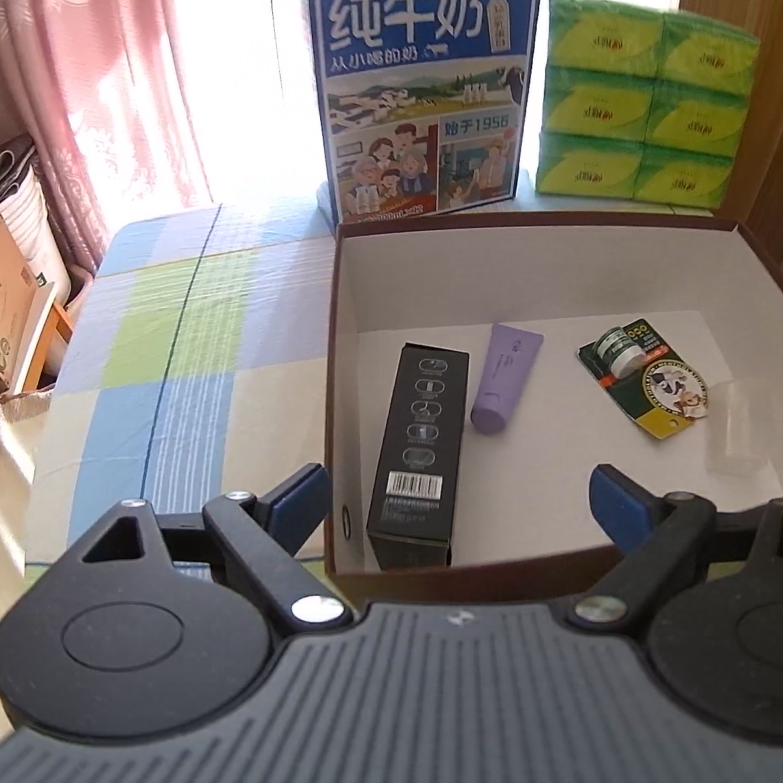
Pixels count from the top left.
If the purple tube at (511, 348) were slid straight up to the top edge of the photo, would it still be in the right half?
yes
In normalised coordinates running from -1 at the left edge to +1 at the right edge, is the purple tube's horizontal coordinate positive or negative?
positive
